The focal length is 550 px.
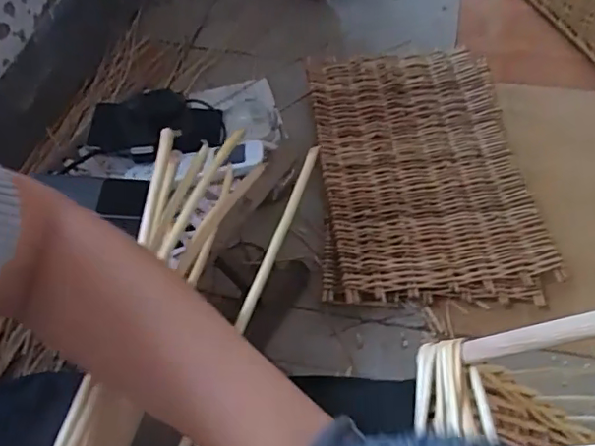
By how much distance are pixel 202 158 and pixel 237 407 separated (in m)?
0.24

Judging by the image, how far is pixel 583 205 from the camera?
93.5cm

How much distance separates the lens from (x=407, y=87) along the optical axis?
1.16 metres

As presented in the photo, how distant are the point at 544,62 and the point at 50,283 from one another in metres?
1.35

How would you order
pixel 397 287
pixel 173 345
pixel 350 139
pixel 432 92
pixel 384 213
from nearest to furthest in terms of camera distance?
1. pixel 173 345
2. pixel 397 287
3. pixel 384 213
4. pixel 350 139
5. pixel 432 92

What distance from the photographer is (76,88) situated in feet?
3.84

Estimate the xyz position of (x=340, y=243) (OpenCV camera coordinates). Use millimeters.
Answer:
(72, 34, 914)

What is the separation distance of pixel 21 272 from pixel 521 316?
2.515 feet

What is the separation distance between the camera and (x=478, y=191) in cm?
99.0

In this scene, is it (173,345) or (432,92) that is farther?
(432,92)

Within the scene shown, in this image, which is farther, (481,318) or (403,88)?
(403,88)

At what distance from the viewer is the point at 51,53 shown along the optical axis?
3.581ft

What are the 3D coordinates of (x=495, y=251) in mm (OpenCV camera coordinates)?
(330, 48, 901)

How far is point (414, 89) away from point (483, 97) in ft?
0.48

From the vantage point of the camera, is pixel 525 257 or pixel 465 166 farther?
pixel 465 166

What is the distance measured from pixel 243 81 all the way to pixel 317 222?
0.48 meters

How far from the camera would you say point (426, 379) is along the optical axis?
0.38m

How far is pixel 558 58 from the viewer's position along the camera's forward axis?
1.34 m

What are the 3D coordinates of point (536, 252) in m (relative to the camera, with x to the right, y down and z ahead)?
(0.395, 0.050, 0.889)

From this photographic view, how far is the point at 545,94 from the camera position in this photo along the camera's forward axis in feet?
4.05

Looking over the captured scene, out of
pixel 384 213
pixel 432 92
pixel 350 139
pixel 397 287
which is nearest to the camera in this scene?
pixel 397 287

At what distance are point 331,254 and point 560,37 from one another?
906 mm

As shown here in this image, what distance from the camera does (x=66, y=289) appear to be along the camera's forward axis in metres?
0.30
